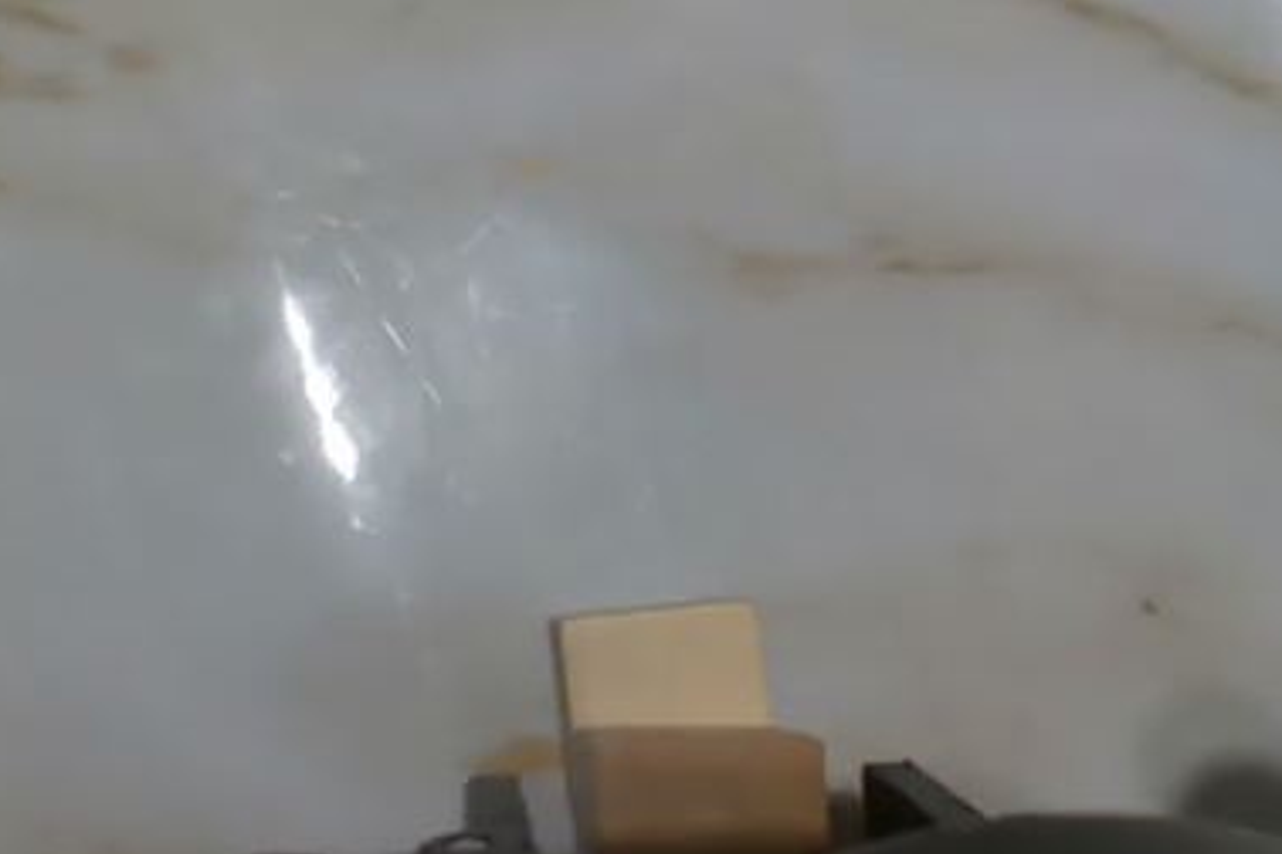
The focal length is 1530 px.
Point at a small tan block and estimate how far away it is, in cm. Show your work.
Position in the image: (659, 665)
Opposite edges: (561, 681), (760, 661)
Span in pixels = sqrt((760 - 561)^2 + (681 - 661)^2) = 200 px
Real span: about 3.2 cm
Distance = focal length * real span / span in pixels = 1530 * 3.2 / 200 = 24.5 cm
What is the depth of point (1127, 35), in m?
0.265
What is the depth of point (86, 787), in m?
0.255
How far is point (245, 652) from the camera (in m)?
0.257
